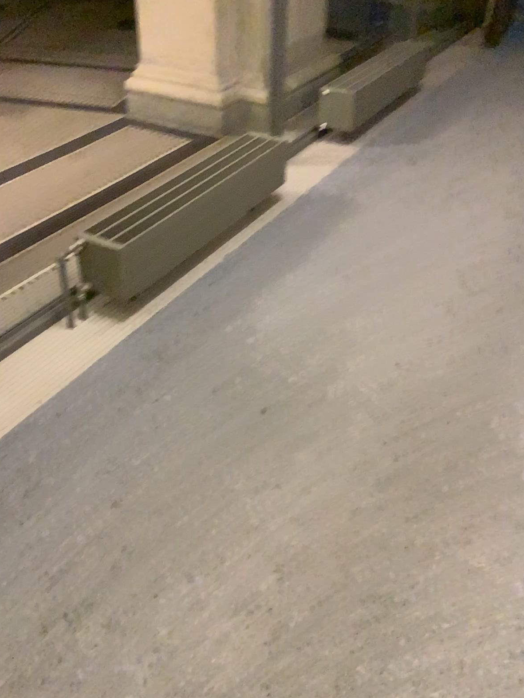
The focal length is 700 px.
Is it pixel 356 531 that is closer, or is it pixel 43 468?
pixel 356 531

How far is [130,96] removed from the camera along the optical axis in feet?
13.9

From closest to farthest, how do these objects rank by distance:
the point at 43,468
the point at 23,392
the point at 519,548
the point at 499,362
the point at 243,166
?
the point at 519,548 < the point at 43,468 < the point at 23,392 < the point at 499,362 < the point at 243,166

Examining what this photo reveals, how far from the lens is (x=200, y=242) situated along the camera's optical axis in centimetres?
267

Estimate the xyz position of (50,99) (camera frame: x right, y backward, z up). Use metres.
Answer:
(-1.34, -4.40, 1.58)

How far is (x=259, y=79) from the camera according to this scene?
13.3ft

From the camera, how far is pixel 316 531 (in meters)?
1.74

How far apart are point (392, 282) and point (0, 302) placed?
4.71 feet

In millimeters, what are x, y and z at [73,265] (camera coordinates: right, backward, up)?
(-668, -2477, 295)

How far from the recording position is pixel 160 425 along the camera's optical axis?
6.62 ft

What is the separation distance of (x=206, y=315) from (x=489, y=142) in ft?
7.31

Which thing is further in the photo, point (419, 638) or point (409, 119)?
point (409, 119)

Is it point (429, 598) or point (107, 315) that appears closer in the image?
point (429, 598)

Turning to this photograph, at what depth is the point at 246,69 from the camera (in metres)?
4.04

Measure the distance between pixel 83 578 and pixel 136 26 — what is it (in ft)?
11.5

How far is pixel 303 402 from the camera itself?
2.11m

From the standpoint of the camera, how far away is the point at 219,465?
6.24 ft

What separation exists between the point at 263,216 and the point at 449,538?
173 centimetres

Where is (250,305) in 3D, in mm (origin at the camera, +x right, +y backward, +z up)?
(-43, -2506, 154)

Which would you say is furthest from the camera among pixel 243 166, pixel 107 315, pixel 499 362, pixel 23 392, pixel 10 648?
pixel 243 166

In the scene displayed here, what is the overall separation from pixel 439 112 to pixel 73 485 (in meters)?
3.36

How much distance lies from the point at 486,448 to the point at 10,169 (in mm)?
2631

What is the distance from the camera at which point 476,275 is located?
2.70 meters
